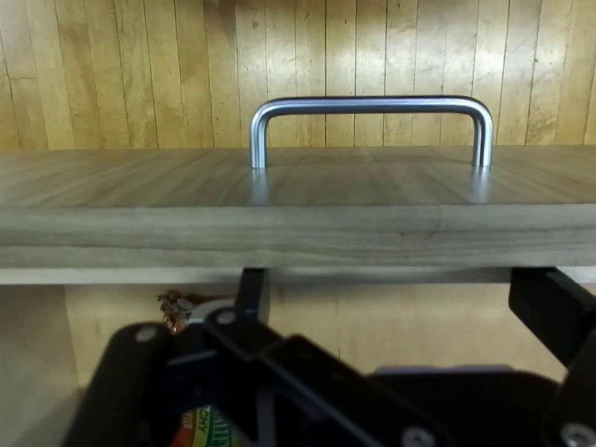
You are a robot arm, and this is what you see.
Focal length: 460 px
- what is distance of point (374, 72) to the camera
Answer in centimetres.
= 94
- Which is the more faraway one, point (67, 71) or point (283, 275)?
= point (67, 71)
- Roughly how far is point (374, 72) from point (412, 214) in the actual scene? Answer in centimetres.
= 86
- Give me the range from the camera to point (412, 214). Answer in centimetres.
= 14
